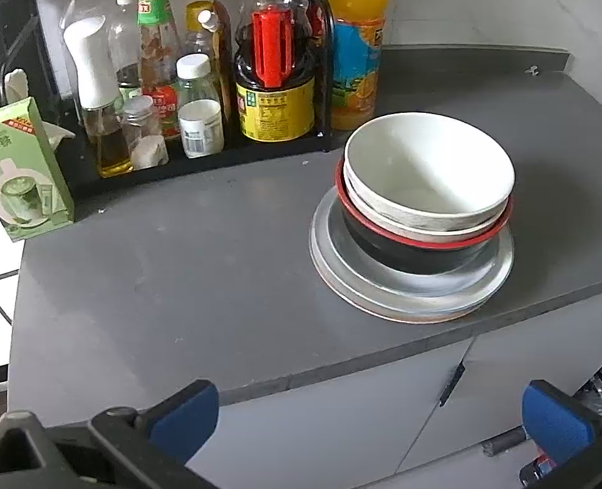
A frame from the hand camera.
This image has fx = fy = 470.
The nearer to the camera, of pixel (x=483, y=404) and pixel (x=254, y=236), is pixel (x=254, y=236).
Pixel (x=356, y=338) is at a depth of 43.6cm.
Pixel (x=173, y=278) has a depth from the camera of 49.0cm.
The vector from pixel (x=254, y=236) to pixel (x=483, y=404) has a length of 49.9cm.
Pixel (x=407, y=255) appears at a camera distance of 39.3cm.
